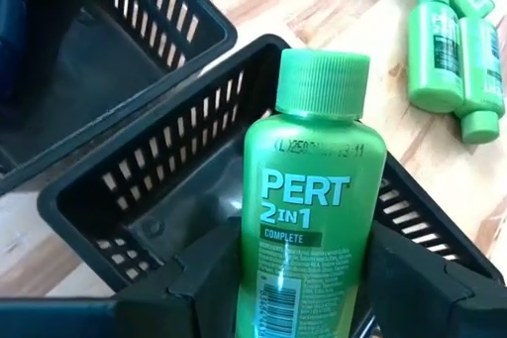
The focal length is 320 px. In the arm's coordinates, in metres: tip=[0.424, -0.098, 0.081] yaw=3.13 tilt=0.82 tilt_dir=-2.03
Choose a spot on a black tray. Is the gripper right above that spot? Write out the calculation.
Black tray: pixel (148, 188)
Going straight down, the gripper lands at: (298, 237)
Error right in the image ≈ -0.047 m
Error up in the image ≈ 0.028 m
Image right, in the arm's axes = (cos(yaw), sin(yaw)) = (cos(3.13), sin(3.13)) = (-1.000, 0.012)
Image up, in the arm's axes = (-sin(yaw), cos(yaw)) = (-0.012, -1.000)
Move = error right × image right + error up × image up = -0.047 × (-1.000, 0.012) + 0.028 × (-0.012, -1.000) = (0.047, -0.029) m
New position = tip + move = (0.424, -0.098) + (0.047, -0.029) = (0.471, -0.127) m
Length of the move = √(0.047² + (-0.029)²) = 0.055 m
Lined up (within 0.02 m)? 0.055 ≥ 0.02, so no
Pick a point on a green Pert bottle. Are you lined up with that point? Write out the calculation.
Green Pert bottle: pixel (308, 207)
Going straight down, the gripper lands at: (298, 237)
Error right in the image ≈ -0.012 m, ignoring height (the point only appears right of the landing spot because of the viewpoint)
Error up in the image ≈ 0.002 m
Image right, in the arm's axes = (cos(yaw), sin(yaw)) = (cos(3.13), sin(3.13)) = (-1.000, 0.012)
Image up, in the arm's axes = (-sin(yaw), cos(yaw)) = (-0.012, -1.000)
Move = error right × image right + error up × image up = -0.012 × (-1.000, 0.012) + 0.002 × (-0.012, -1.000) = (0.012, -0.002) m
New position = tip + move = (0.424, -0.098) + (0.012, -0.002) = (0.436, -0.100) m
Length of the move = √(0.012² + (-0.002)²) = 0.012 m
Lined up (within 0.02 m)? 0.012 < 0.02, so yes
